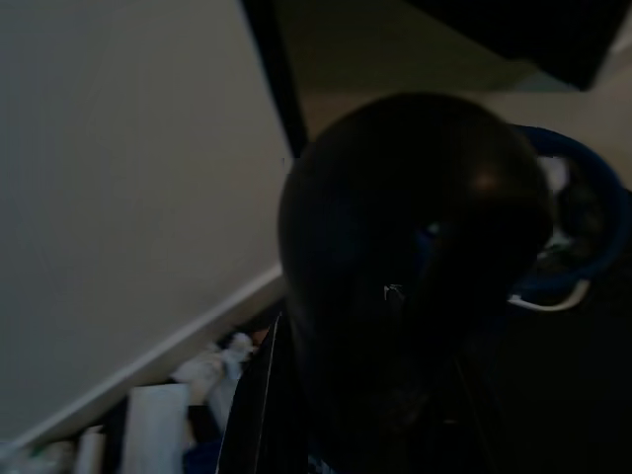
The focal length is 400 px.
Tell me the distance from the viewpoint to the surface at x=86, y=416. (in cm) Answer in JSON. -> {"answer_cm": 71.1}
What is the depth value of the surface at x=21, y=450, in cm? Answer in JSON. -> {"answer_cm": 67.4}
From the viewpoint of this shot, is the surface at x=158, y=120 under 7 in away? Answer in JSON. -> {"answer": false}
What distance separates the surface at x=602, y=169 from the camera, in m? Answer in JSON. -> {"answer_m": 0.523}
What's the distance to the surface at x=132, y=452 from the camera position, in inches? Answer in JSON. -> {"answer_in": 26.7}
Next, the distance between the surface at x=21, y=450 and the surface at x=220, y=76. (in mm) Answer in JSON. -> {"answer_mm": 714}
